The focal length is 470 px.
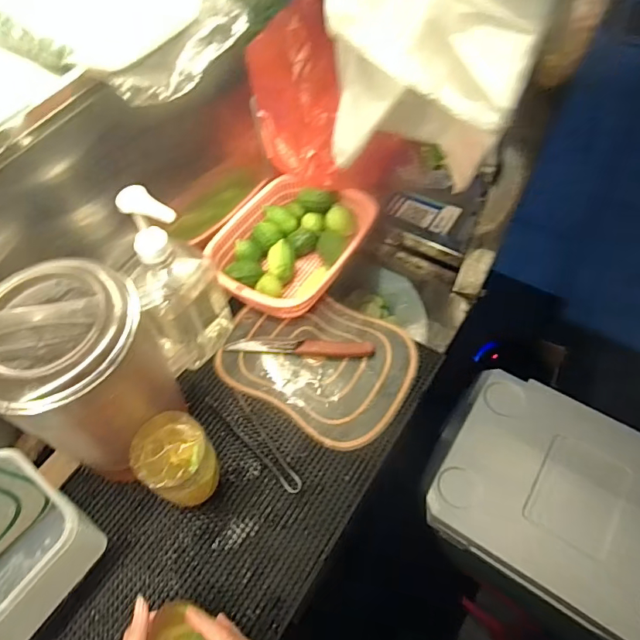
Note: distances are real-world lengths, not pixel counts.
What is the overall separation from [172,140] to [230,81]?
0.123 m

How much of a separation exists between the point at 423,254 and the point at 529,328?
1.017m

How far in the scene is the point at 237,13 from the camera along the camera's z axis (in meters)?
0.525

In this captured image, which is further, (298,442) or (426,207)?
(426,207)

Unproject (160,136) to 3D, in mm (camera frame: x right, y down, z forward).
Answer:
(-222, -253, 624)

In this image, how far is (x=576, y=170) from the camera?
2.170 m

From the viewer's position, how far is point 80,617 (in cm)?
53.4

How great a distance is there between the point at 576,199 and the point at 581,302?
44.4 cm

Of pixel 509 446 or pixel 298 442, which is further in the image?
pixel 509 446

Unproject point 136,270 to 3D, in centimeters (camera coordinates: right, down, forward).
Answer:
(-24.7, -6.6, 60.5)

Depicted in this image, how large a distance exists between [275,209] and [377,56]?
1.090 feet

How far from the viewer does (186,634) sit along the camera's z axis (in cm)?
44.2

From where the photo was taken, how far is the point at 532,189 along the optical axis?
230.1 cm

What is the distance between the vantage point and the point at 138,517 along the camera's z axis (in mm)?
595

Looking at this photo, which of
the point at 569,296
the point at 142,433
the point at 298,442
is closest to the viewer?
the point at 142,433

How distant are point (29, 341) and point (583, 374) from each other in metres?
1.699

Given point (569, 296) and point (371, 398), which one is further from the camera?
point (569, 296)

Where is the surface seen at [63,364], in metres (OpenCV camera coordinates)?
(-0.235, 0.040, 0.406)

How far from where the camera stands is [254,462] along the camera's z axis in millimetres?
631

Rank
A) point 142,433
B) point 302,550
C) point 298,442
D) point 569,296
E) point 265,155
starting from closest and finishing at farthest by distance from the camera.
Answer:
point 142,433
point 302,550
point 298,442
point 265,155
point 569,296

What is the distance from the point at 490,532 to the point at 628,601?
195 mm

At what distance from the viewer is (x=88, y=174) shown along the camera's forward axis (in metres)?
0.561

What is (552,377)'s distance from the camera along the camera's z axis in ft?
3.909
